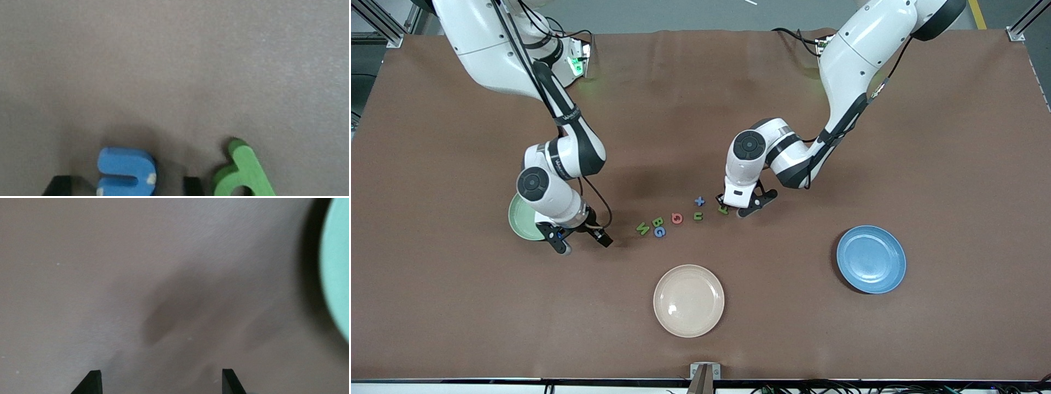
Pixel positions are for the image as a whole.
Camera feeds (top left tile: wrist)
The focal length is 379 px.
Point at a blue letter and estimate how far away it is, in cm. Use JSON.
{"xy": [125, 193], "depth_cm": 15.1}
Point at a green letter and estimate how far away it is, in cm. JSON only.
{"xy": [245, 184], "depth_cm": 15.2}
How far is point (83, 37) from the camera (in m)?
0.15
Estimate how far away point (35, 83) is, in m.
0.15
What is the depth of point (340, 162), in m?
0.16
